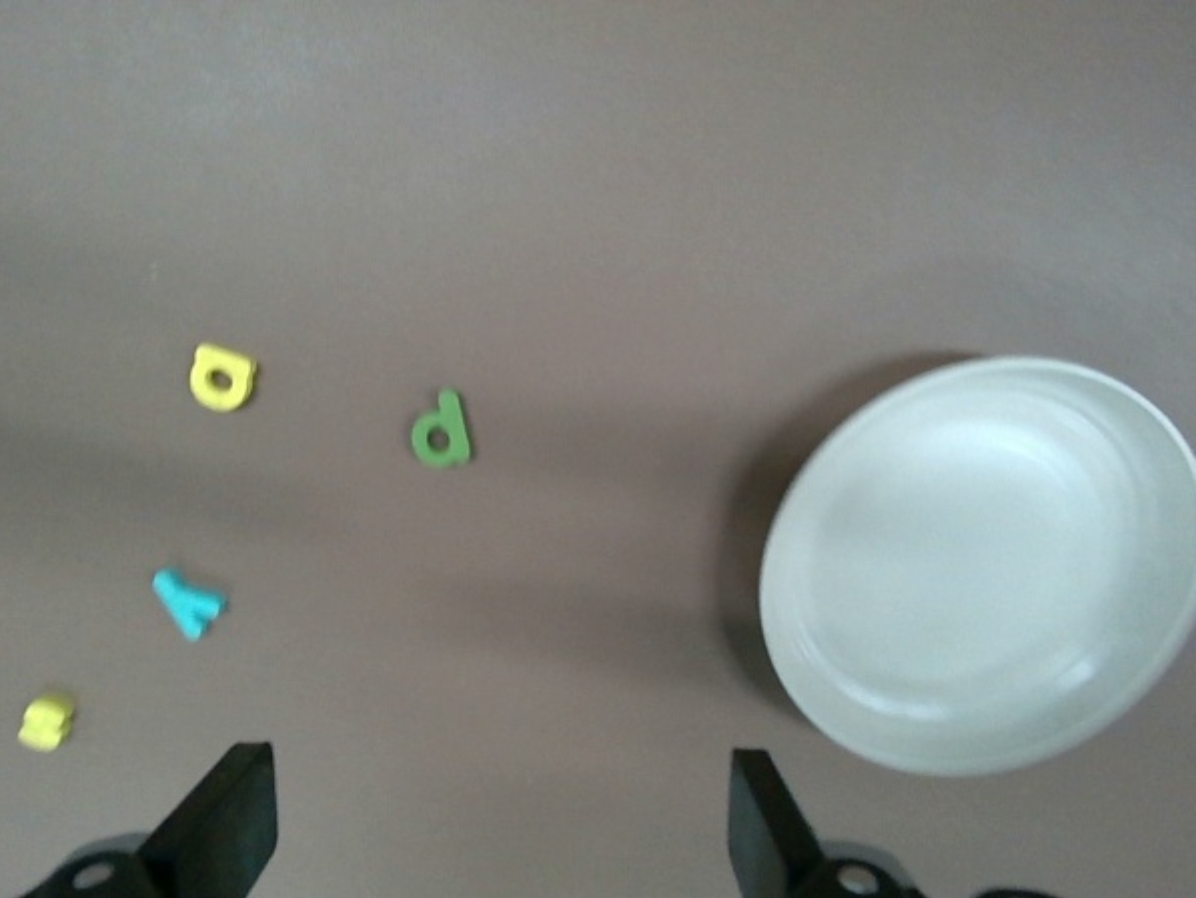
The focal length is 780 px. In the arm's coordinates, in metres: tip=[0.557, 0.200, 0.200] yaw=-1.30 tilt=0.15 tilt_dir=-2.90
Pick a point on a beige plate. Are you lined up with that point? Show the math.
Beige plate: pixel (976, 564)
Going straight down, the gripper lands at: (533, 498)
Offset right in the picture ≈ 0.208 m
Offset up in the picture ≈ -0.034 m
Picture right, in the arm's axes = (cos(yaw), sin(yaw)) = (cos(-1.30), sin(-1.30)) = (0.267, -0.964)
Picture up, in the arm's axes = (-sin(yaw), cos(yaw)) = (0.964, 0.267)
Move = offset right * picture right + offset up * picture up = 0.208 * (0.267, -0.964) + (-0.034) * (0.964, 0.267) = (0.023, -0.210) m
Goal = tip + move = (0.557, 0.200) + (0.023, -0.210) = (0.580, -0.010) m
Length of the move = sqrt(0.023^2 + (-0.210)^2) = 0.211 m
Lined up (within 0.02 m)? 0.211 >= 0.02, so no
